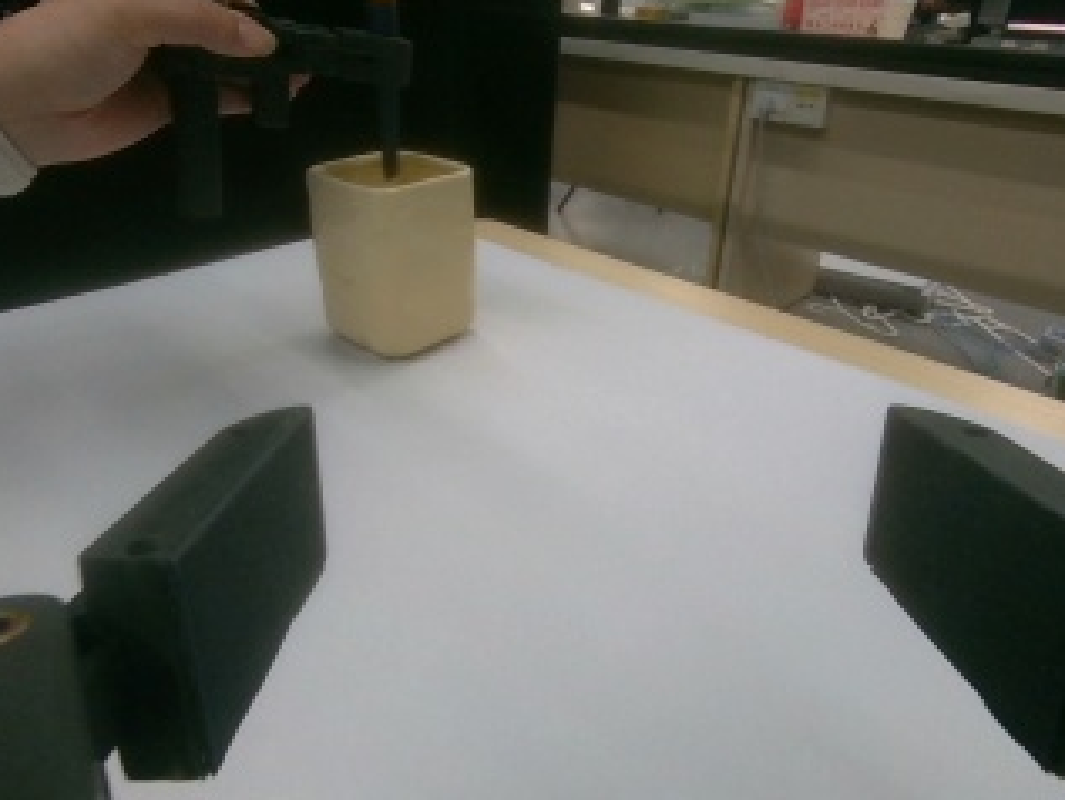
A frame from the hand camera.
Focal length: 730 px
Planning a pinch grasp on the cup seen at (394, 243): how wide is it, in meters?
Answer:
I'd put it at 0.094 meters.
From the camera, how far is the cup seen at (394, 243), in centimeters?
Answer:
The depth is 41.3 centimeters.
